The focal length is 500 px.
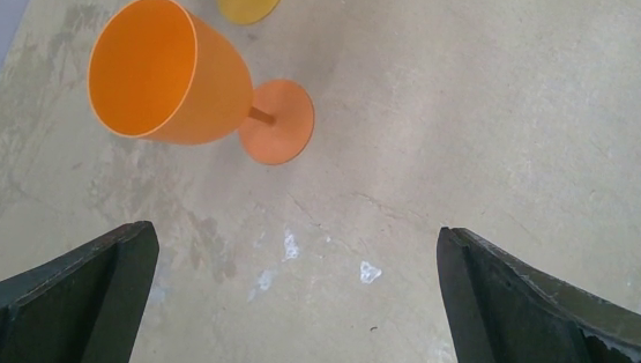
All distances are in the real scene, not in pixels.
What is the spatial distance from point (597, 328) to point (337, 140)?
1.113ft

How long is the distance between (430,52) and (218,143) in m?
0.20

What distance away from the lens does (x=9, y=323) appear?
0.255 ft

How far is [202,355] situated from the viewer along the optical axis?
1.438ft

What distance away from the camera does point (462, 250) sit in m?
0.12

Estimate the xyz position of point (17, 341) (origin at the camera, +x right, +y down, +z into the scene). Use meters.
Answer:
(-0.048, 0.025, 0.080)

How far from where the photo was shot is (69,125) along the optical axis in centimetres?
53.4

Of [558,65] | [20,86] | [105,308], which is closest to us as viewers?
[105,308]

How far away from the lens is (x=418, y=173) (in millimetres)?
376

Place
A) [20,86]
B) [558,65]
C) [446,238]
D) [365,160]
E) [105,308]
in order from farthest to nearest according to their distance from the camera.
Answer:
[20,86] > [365,160] > [558,65] > [446,238] > [105,308]

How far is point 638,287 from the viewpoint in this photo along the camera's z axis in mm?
315

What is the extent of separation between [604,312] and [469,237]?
43 mm

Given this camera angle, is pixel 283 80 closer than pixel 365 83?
No

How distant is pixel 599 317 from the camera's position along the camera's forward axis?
0.08 metres

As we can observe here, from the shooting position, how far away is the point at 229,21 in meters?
0.46

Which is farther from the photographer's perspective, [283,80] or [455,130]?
[283,80]

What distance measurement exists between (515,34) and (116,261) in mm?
331

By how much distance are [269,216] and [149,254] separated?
282mm

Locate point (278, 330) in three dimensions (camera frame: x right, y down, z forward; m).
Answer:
(-0.034, 0.120, 0.411)

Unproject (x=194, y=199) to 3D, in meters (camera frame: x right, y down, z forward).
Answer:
(-0.116, 0.016, 0.457)

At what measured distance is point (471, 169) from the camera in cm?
36.1

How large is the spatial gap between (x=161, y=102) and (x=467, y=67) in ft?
0.73

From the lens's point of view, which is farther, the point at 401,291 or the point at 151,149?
the point at 151,149
